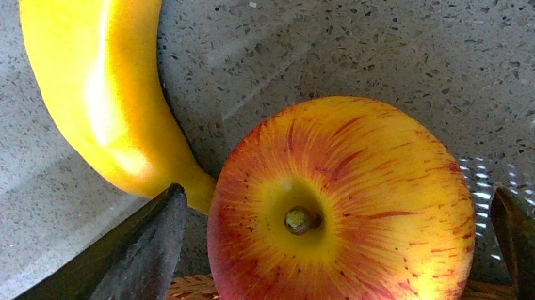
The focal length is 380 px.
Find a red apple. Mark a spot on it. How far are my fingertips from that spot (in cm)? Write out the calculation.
Where the fingertips would meet: at (333, 198), depth ≈ 10.2 cm
Red apple: at (342, 230), depth ≈ 8.4 cm
Ahead = object depth - fingertip depth = 8.4 - 10.2 = -1.8 cm
Right of the fingertips ≈ 0.0 cm
Down from the fingertips ≈ 0.4 cm
Straight-line distance = √(ahead² + right² + down²) = √((-1.8)² + 0.0² + 0.4²) = 1.8 cm
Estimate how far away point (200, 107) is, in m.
0.162
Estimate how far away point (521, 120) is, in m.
0.121
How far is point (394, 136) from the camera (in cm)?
8.8
